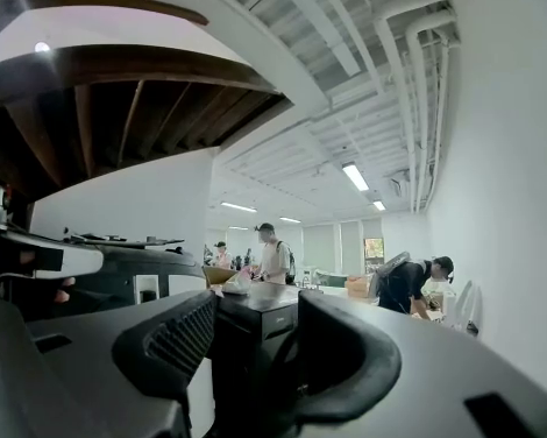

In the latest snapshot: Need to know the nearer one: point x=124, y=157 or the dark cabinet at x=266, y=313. The dark cabinet at x=266, y=313.
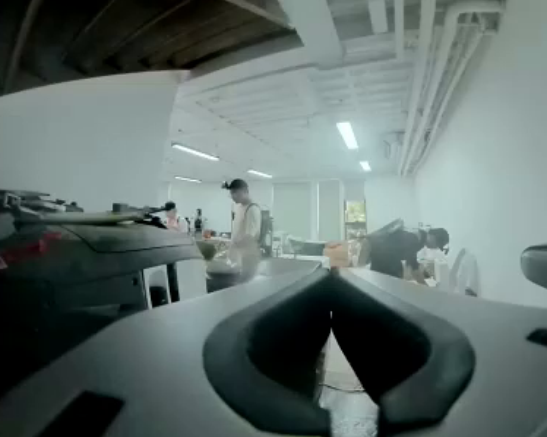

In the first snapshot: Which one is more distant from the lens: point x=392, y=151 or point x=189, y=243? Point x=392, y=151.
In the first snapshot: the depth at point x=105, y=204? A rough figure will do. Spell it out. One hundred twenty-eight centimetres.
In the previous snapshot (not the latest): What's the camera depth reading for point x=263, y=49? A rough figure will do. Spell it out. Ninety-three centimetres.
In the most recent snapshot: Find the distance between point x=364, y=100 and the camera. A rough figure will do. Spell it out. Two hundred forty-nine centimetres.
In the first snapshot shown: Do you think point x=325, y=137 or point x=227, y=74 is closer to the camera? Point x=227, y=74.
